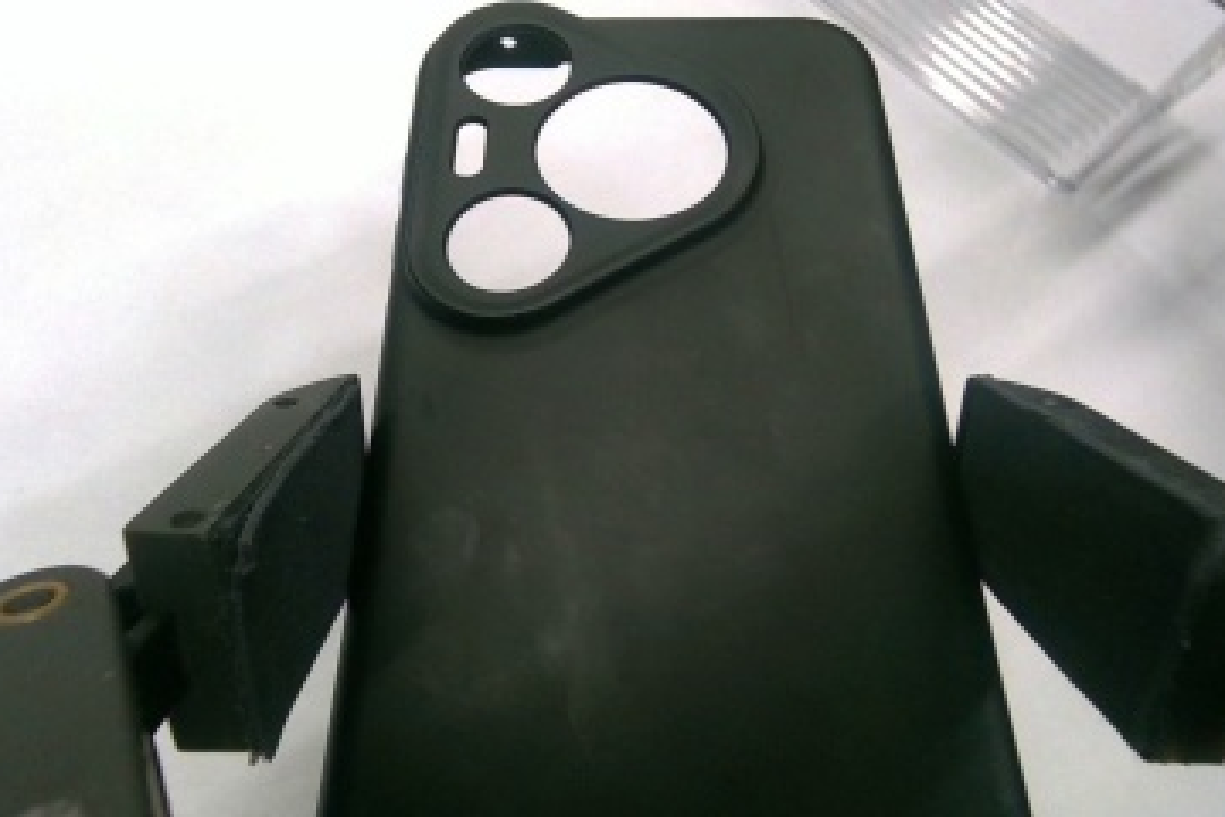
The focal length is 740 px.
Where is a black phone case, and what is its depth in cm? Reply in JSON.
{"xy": [668, 621], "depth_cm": 8.5}
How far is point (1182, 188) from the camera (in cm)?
28.5
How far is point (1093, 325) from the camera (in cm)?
24.1
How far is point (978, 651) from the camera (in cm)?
8.2
